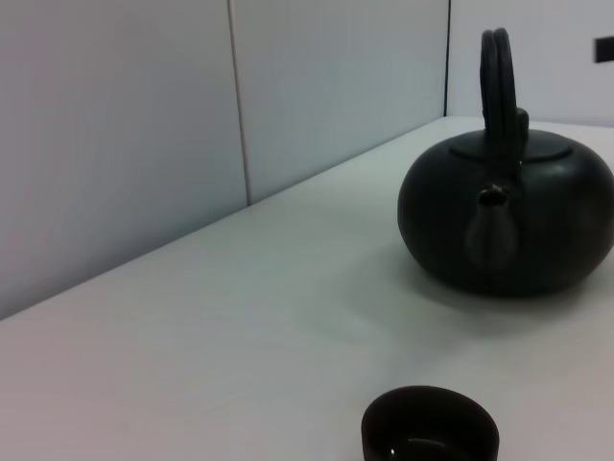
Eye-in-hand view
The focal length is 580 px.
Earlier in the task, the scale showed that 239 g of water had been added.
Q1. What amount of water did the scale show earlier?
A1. The scale showed 239 g of water.

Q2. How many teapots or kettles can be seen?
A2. Just one.

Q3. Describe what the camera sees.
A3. A round black teapot with an upright handle sits on a white surface, its spout facing the camera. A small dark cup is partly in view at the bottom edge. Pale panels stand behind the surface.

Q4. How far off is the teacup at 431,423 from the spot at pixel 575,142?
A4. 20 cm

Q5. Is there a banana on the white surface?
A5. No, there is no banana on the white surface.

